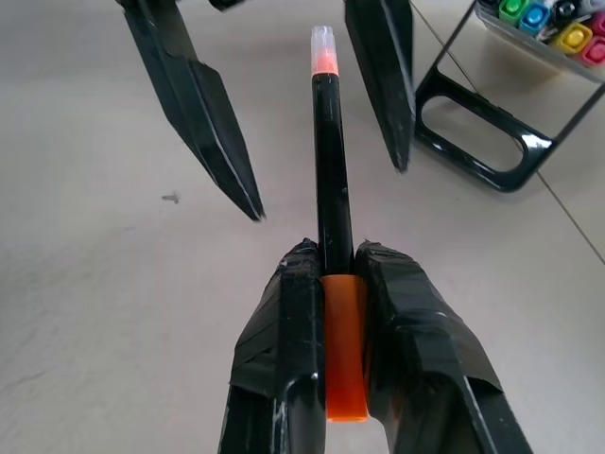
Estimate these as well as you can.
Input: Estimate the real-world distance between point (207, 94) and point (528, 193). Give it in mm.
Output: approximately 197 millimetres
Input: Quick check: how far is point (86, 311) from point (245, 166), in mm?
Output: approximately 105 millimetres
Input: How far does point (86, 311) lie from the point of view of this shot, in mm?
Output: approximately 160 millimetres
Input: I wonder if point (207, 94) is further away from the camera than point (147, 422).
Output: no
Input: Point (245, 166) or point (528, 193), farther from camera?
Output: point (528, 193)
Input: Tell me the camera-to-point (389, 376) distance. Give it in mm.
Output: approximately 63 millimetres
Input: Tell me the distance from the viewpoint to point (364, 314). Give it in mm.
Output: approximately 79 millimetres
